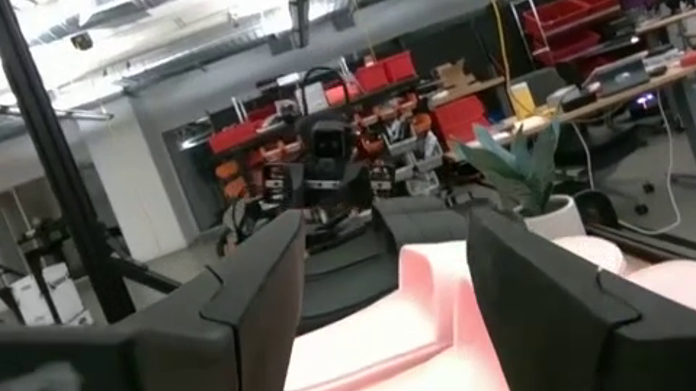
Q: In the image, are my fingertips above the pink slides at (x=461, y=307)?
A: Yes.
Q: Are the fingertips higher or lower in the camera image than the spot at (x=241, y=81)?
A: In the camera image, the fingertips appear lower than the spot at (x=241, y=81).
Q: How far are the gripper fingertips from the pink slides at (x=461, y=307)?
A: I estimate 159 mm.
